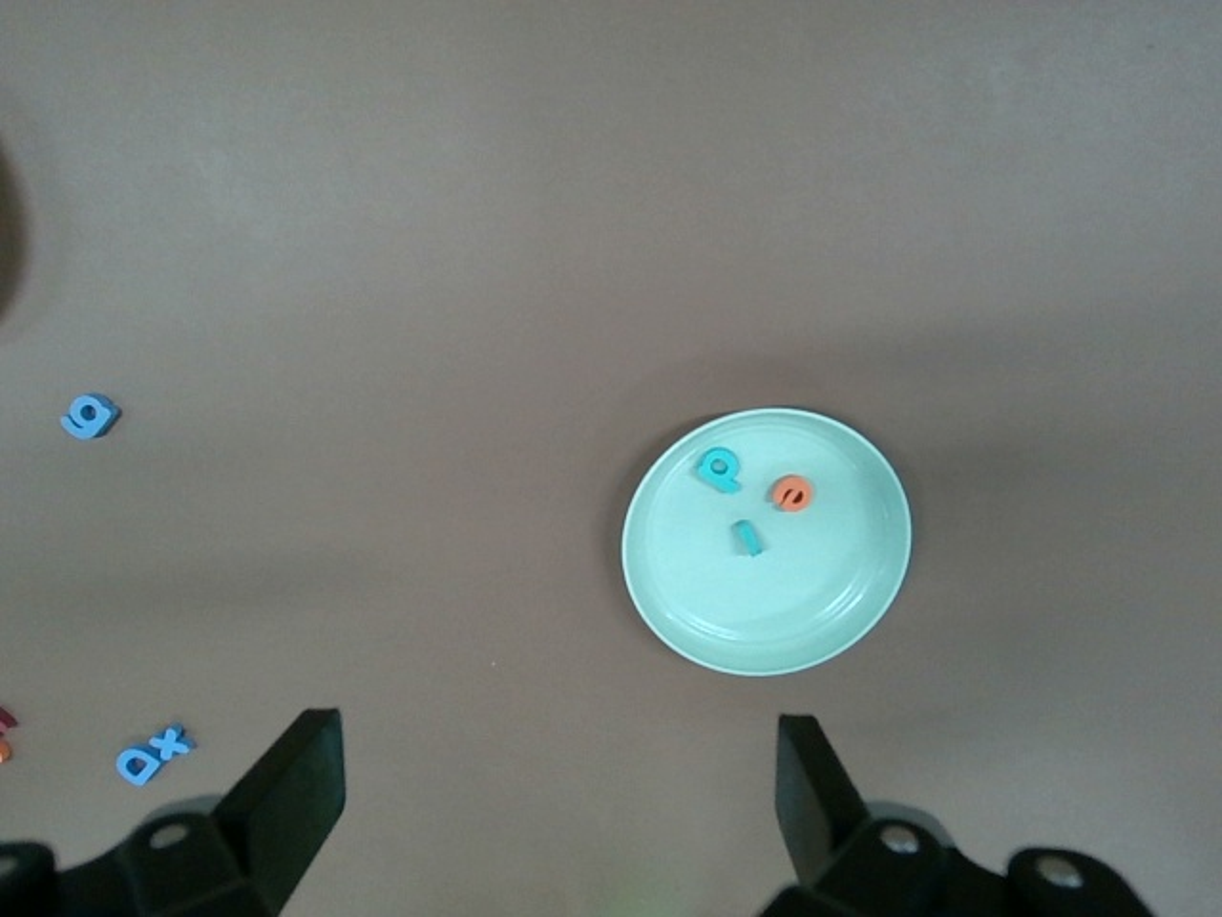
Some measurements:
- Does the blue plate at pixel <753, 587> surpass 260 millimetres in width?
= nope
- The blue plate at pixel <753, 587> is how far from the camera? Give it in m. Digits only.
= 0.536
